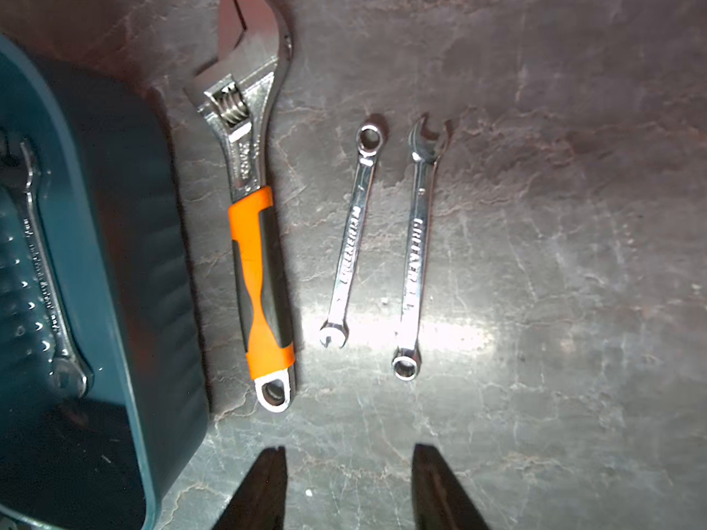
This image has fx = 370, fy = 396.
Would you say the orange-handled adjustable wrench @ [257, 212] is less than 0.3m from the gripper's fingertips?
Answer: yes
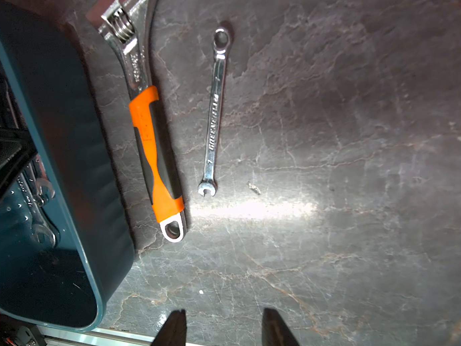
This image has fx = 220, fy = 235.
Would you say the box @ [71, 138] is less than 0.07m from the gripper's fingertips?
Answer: no
